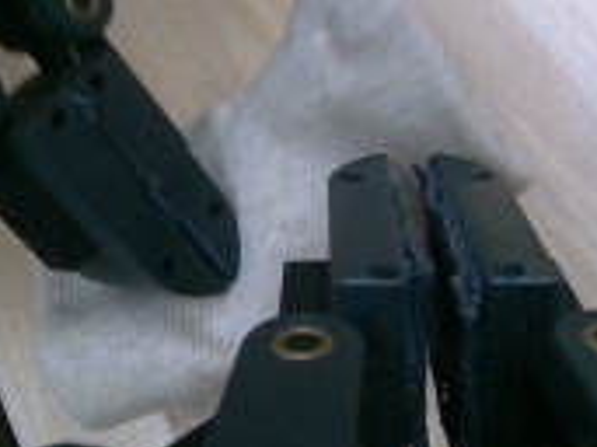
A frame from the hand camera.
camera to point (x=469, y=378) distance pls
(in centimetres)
6.9 cm.
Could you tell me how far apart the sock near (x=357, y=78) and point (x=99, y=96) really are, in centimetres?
3.7 cm.
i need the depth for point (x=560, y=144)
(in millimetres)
145 mm.
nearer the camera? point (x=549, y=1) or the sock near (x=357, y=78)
The sock near (x=357, y=78).
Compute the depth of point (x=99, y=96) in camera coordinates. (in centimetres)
10.6 cm.
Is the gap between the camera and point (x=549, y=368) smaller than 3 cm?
No.
